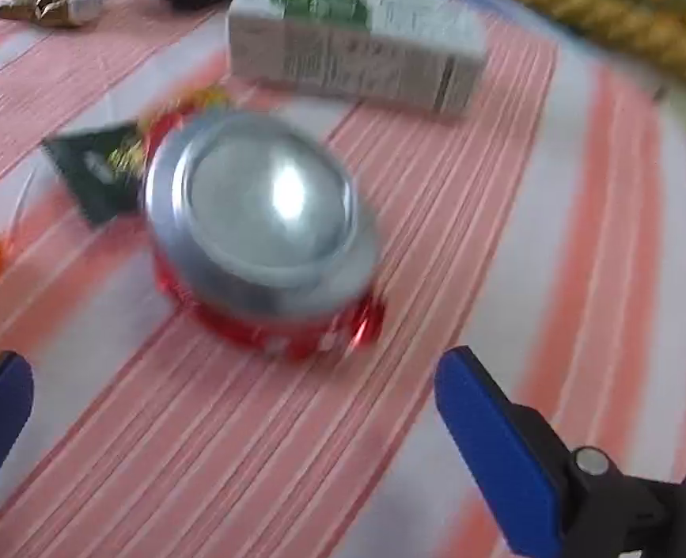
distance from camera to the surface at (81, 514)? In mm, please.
115 millimeters
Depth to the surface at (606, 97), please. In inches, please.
10.2 inches
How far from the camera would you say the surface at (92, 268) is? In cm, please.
15.8 centimeters
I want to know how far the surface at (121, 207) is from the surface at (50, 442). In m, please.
0.086 meters
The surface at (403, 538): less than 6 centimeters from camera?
no
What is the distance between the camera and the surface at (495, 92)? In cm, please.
24.3 centimeters
